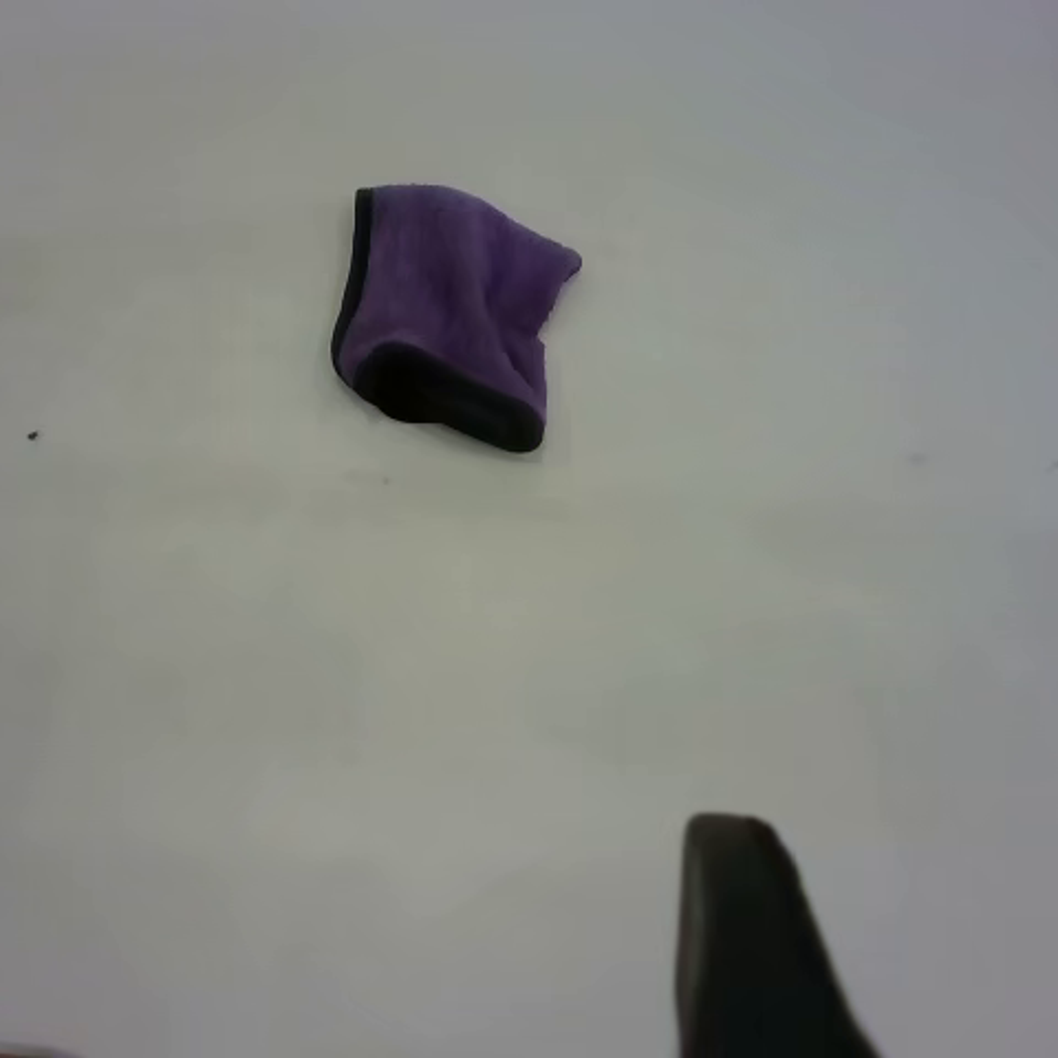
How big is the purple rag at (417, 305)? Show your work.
Actual span ≈ 8.5 cm
Endpoints: (346, 290), (535, 332)
Span in pixels = √((535 - 346)² + (332 - 290)²) = 194 px
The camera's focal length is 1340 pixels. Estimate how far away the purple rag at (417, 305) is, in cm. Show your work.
Depth = focal length × actual span / span in pixels = 1340 × 8.5 / 194 = 58.7 cm
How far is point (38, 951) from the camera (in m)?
0.463
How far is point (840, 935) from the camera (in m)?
0.463
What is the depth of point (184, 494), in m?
0.553
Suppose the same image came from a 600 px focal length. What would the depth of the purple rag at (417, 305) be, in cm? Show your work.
Depth = focal length × actual span / span in pixels = 600 × 8.5 / 194 = 26.3 cm
